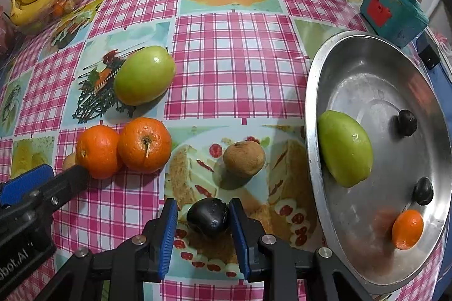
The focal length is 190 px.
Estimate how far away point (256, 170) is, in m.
0.115
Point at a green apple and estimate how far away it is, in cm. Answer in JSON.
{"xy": [144, 79], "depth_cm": 12.2}
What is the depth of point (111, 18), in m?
0.185
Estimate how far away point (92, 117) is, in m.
0.160
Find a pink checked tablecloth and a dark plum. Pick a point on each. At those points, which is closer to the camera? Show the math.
Pink checked tablecloth: at (227, 43), depth ≈ 15.3 cm
Dark plum: at (209, 217), depth ≈ 11.0 cm
Depths: 11.0 < 15.3
Closer to the camera: dark plum
